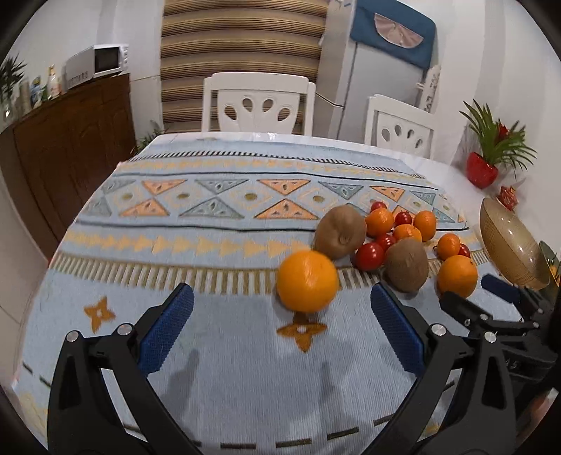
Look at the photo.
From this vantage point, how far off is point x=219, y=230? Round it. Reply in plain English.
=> Estimated at 25 cm.
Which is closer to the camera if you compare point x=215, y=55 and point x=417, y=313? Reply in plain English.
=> That's point x=417, y=313.
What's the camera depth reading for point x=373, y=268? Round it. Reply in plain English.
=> Around 22 cm.
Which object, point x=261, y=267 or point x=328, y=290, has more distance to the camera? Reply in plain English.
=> It's point x=261, y=267.
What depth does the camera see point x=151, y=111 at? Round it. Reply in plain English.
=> Depth: 144 cm.
